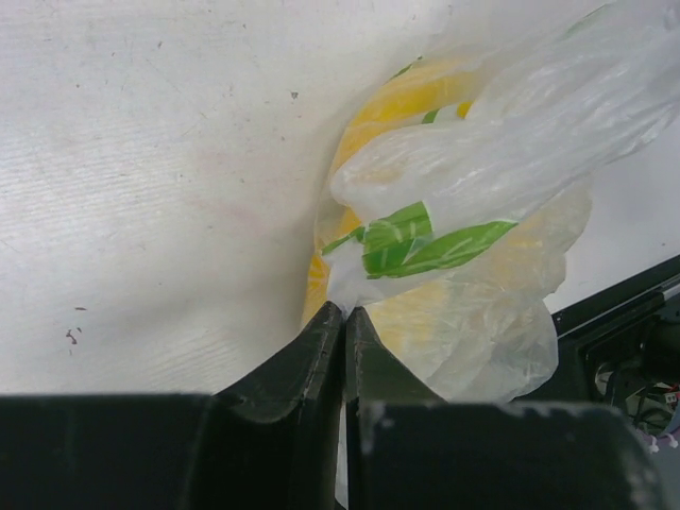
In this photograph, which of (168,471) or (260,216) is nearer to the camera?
(168,471)

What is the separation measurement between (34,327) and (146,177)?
102 mm

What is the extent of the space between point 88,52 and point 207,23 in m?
0.071

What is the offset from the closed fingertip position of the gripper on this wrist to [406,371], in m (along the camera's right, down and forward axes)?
(0.011, 0.004, -0.060)

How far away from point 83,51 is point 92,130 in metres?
0.044

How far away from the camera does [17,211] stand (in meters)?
0.252

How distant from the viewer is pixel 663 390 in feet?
1.568

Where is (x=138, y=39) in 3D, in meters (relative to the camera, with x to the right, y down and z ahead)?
(-0.118, -0.126, 0.274)

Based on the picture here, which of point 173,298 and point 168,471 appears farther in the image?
point 173,298

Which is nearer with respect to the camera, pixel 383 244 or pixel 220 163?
pixel 383 244

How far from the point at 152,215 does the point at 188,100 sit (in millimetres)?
74

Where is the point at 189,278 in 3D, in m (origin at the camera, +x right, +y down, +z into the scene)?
(-0.092, 0.015, 0.287)

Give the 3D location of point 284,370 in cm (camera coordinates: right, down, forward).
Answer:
(-1.1, 2.2, 9.0)

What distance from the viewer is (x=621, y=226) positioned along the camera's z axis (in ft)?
1.484

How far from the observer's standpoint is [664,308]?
1.539 feet

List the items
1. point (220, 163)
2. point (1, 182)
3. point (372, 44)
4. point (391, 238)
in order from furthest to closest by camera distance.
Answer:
point (372, 44)
point (220, 163)
point (1, 182)
point (391, 238)

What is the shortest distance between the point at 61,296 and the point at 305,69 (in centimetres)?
20.7

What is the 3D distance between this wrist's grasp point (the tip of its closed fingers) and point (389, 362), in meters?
0.057

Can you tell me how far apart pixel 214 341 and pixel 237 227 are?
0.074 m

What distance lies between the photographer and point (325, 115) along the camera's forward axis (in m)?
0.322

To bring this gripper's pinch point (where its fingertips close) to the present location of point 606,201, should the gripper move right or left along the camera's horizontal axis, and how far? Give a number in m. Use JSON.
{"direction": "right", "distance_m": 0.263}

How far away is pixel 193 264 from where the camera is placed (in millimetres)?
288

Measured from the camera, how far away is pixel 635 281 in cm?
46.2

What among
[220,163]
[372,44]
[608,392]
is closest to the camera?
[220,163]

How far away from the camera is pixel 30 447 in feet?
0.103

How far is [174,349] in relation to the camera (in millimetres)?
284

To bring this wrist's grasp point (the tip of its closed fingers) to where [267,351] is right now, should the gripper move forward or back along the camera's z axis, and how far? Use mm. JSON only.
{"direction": "forward", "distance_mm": 158}
